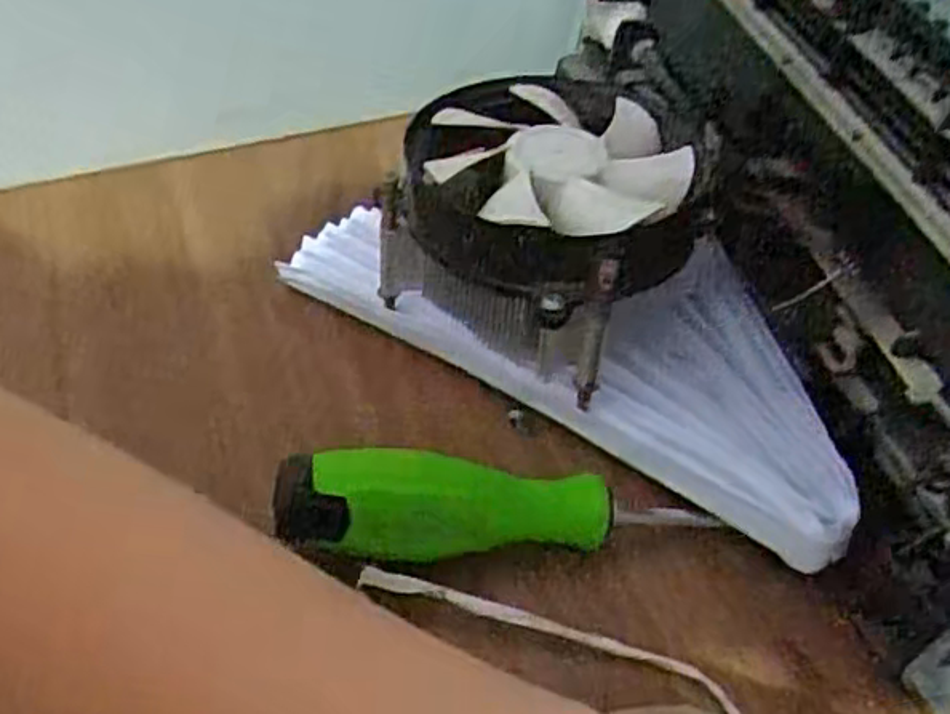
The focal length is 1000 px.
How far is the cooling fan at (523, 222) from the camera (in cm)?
32.9
